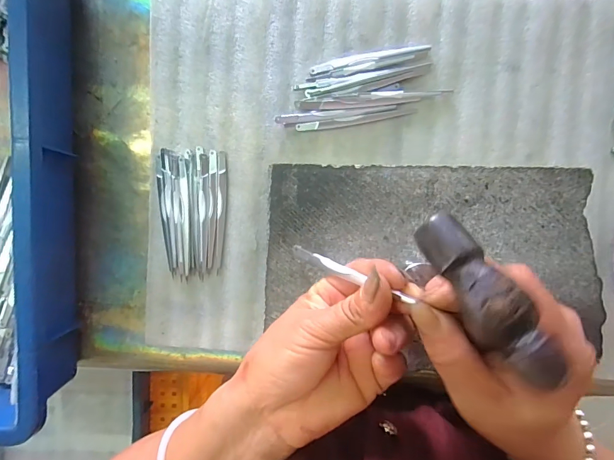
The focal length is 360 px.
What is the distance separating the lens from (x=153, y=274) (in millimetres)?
324

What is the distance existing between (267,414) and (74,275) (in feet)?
0.753

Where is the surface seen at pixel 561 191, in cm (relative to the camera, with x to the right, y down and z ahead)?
(18.1, -2.7, 25.9)

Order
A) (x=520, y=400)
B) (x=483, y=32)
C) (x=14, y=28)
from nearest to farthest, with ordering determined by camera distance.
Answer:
(x=520, y=400), (x=14, y=28), (x=483, y=32)

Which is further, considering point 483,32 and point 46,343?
point 483,32

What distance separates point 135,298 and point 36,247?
0.304 feet

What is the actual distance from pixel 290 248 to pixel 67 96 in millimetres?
235

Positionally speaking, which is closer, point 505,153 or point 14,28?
point 14,28

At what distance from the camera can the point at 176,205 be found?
0.313m

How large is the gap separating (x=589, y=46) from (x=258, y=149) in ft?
0.967

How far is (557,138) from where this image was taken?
31.3cm

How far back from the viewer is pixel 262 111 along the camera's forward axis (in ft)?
1.035

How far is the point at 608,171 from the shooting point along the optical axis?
312 mm

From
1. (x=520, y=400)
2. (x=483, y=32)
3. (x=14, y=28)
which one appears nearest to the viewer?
(x=520, y=400)

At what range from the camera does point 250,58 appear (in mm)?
315

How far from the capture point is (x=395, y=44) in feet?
1.024

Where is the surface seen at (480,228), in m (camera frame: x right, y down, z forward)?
(0.125, -0.001, 0.261)

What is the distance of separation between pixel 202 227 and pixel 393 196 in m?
0.166

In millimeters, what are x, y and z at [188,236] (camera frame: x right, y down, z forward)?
(-104, 6, 317)

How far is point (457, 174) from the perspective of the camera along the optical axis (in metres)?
0.259

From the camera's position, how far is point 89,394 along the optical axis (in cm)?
62.5

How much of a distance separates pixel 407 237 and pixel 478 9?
21.0cm

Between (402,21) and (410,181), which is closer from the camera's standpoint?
(410,181)
